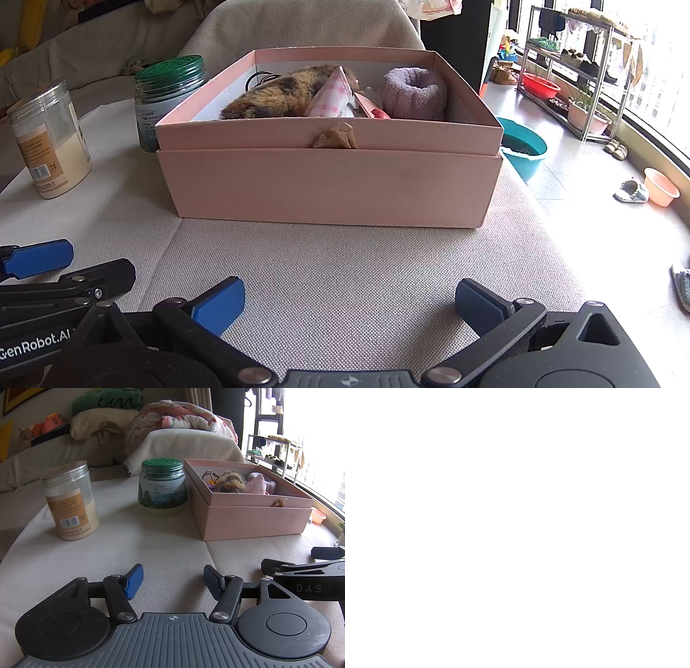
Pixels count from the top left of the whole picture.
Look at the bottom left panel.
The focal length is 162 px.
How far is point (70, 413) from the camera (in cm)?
72.7
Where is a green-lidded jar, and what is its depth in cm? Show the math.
Position in the image: (161, 487)
Edges: (138, 483), (186, 483)
Apparent size = 186 - 138 = 48 px
Real size ≈ 7.4 cm
Depth = focal length × real size / apparent size = 162 × 7.4 / 48 = 25.0 cm
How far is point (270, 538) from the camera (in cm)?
21.3
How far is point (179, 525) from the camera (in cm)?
23.7
